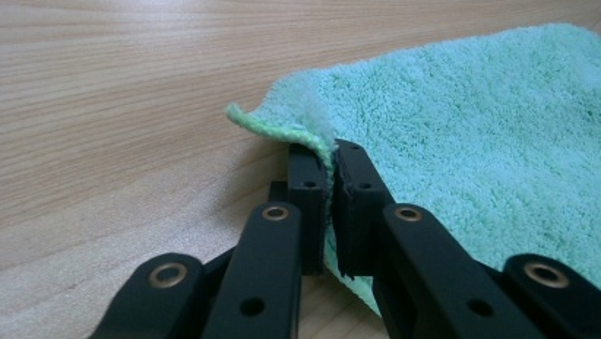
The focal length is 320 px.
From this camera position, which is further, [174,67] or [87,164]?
[174,67]

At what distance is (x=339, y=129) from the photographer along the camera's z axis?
0.431ft

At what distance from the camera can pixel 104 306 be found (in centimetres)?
9.3

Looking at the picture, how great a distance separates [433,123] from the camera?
0.15 metres

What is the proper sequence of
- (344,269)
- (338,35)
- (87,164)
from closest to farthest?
(344,269)
(87,164)
(338,35)

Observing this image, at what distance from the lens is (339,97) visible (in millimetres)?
141

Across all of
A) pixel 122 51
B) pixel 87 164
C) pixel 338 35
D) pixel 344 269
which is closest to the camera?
pixel 344 269

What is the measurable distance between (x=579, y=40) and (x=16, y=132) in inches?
12.71

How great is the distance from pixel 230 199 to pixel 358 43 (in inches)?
4.79

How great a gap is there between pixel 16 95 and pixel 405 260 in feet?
0.47

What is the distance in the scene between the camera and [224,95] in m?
0.14

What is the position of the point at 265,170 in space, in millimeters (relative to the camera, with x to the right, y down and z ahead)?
(-14, 0, 128)

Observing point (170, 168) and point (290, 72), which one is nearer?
point (170, 168)

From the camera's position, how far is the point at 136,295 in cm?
5.4

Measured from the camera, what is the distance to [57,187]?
104mm

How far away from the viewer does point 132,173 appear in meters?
0.11

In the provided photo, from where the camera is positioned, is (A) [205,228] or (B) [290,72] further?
(B) [290,72]

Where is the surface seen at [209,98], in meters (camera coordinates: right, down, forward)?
(-0.039, -0.031, 0.137)

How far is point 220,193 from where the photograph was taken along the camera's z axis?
0.387 feet

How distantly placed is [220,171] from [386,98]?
0.09 m

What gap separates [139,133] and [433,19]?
202 millimetres

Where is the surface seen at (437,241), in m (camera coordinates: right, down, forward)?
(0.028, 0.015, 0.065)

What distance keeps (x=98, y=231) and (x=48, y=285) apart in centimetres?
1.9
